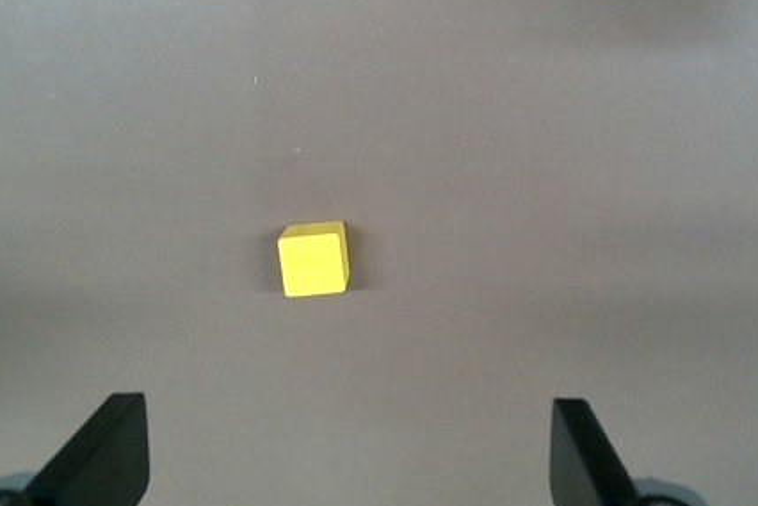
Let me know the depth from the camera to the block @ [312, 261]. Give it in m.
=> Around 0.545m.
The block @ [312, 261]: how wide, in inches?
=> Around 2.2in.
